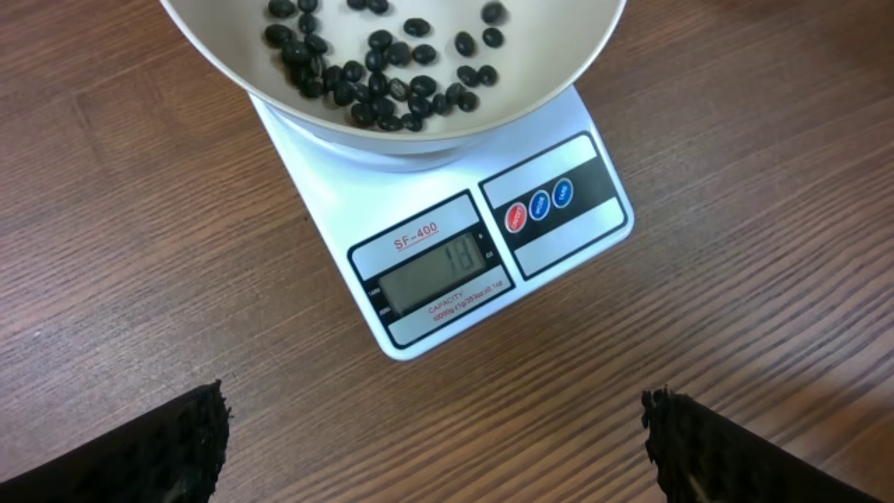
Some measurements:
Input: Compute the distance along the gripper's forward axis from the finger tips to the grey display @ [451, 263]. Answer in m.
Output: 0.130 meters
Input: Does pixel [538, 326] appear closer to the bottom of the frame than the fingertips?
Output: no
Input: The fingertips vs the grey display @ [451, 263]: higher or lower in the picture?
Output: lower
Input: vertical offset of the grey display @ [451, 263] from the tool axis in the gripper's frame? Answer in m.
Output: 0.032 meters down
